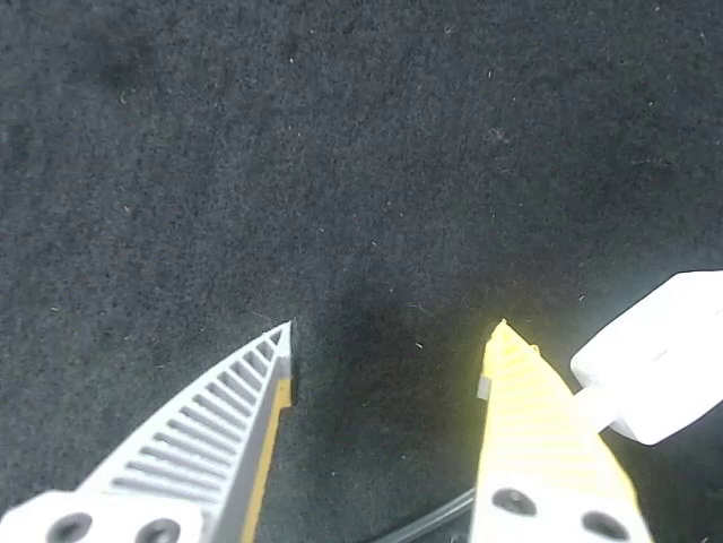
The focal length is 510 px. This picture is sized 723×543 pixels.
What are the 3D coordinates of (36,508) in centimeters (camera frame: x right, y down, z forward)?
(-4.2, 3.3, 7.0)

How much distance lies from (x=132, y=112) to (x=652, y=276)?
163 mm

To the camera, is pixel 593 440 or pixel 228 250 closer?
pixel 593 440

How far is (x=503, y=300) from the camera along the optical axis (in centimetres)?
15.4

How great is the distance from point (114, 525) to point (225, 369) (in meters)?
0.040

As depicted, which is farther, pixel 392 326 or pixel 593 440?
pixel 392 326

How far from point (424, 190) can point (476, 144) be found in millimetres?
22

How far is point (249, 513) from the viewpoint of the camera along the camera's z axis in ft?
0.284

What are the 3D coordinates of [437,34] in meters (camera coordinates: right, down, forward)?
(0.028, -0.070, 0.159)

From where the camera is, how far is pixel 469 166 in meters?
0.156

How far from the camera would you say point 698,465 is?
0.153 m

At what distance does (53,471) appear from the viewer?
0.469 ft

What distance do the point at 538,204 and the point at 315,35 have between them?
0.085m

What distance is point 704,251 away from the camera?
15.9 cm

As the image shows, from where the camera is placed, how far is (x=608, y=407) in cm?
13.6

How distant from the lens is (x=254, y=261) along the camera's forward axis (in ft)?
0.493

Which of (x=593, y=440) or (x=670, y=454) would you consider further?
(x=670, y=454)

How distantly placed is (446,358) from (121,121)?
0.118 metres

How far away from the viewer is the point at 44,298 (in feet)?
0.480

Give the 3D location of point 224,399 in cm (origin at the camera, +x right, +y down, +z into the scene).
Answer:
(-2.4, 2.6, 9.9)

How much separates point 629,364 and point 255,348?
3.84 inches
